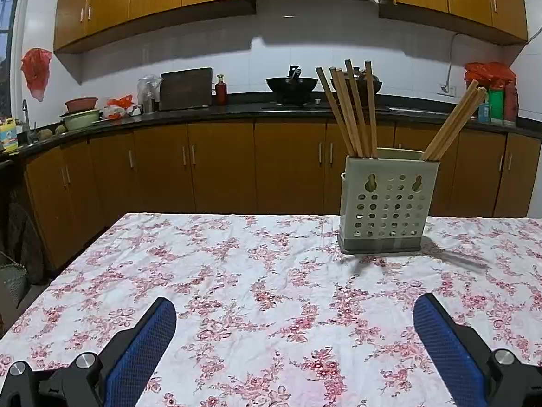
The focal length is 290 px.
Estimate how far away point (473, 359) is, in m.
0.067
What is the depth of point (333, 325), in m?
0.287
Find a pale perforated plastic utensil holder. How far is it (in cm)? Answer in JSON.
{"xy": [387, 193], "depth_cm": 38.2}
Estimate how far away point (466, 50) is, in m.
1.716
